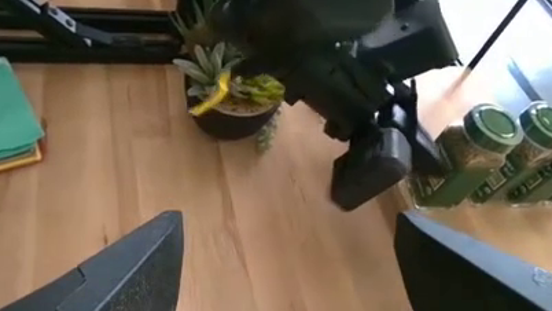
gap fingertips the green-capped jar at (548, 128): 13.7in
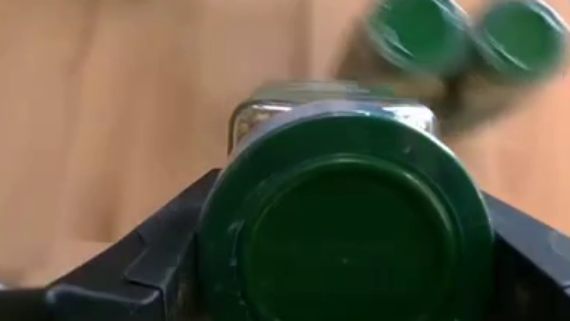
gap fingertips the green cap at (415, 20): 5.1in
